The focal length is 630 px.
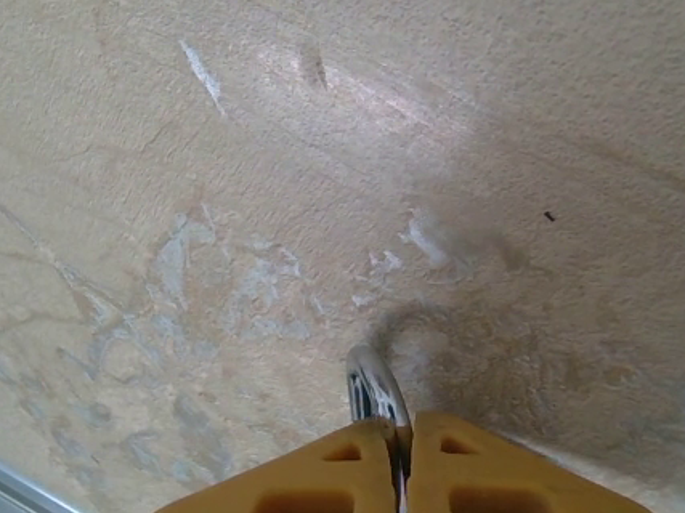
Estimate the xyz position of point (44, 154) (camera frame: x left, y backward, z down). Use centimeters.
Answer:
(5.2, -11.5, -1.8)

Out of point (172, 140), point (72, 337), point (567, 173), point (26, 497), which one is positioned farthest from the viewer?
point (26, 497)

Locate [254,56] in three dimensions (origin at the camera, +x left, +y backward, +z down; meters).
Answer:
(0.012, -0.084, -0.027)

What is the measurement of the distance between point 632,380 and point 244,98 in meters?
0.07

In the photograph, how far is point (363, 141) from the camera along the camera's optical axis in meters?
0.08

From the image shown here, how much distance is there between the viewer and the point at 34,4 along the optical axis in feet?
0.32

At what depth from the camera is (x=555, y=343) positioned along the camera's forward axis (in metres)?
0.09

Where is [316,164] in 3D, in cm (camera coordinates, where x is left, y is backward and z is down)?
(0.3, -8.9, -1.3)

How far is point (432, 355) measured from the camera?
0.10 m

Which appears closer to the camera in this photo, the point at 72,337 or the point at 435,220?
the point at 435,220

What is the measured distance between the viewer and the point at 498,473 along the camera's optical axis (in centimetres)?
7.5

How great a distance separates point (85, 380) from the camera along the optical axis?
149 millimetres

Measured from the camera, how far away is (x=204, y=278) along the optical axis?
11.2 centimetres

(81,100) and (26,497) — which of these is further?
(26,497)

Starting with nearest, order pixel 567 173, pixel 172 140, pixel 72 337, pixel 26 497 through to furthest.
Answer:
pixel 567 173
pixel 172 140
pixel 72 337
pixel 26 497

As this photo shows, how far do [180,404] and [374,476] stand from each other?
0.07 meters

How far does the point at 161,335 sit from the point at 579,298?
8.1cm

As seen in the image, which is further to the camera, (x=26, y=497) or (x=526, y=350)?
(x=26, y=497)

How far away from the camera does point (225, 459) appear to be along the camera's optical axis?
0.14 meters

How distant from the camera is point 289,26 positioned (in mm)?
80

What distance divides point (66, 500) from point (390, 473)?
0.15 meters

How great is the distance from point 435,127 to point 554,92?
1.5cm

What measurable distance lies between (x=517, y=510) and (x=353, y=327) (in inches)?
1.52
